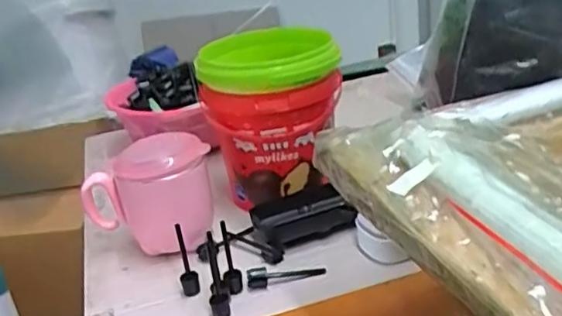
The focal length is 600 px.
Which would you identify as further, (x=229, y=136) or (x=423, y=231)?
(x=229, y=136)

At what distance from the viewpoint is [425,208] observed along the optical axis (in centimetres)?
27.6

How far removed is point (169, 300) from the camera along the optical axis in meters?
0.480

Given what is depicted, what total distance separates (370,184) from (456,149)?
0.046 meters

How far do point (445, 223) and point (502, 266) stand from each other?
0.042 m

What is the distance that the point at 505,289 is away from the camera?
0.218m

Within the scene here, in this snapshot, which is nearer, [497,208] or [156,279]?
[497,208]

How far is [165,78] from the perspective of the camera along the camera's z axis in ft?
2.449

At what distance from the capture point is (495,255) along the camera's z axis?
0.231 meters

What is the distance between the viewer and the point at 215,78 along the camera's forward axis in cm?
55.1

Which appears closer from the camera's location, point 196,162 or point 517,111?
point 517,111

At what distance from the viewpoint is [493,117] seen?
339 millimetres

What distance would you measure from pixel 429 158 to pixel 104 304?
1.030 feet

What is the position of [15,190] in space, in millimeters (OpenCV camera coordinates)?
(-719, 87, 1623)

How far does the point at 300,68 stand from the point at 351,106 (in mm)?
321

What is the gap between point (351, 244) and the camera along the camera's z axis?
1.685 feet

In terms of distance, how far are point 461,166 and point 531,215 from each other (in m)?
0.051

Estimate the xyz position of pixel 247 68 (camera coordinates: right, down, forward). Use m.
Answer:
(-0.029, -0.078, 0.520)

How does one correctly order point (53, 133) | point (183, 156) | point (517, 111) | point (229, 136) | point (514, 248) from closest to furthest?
point (514, 248) → point (517, 111) → point (183, 156) → point (229, 136) → point (53, 133)

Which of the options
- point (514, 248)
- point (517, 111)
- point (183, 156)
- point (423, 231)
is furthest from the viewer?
point (183, 156)

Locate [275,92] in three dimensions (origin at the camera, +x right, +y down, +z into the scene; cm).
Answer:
(-0.5, -5.6, 51.5)

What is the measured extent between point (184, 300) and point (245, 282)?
0.168 feet

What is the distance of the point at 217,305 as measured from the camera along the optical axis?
1.469 feet
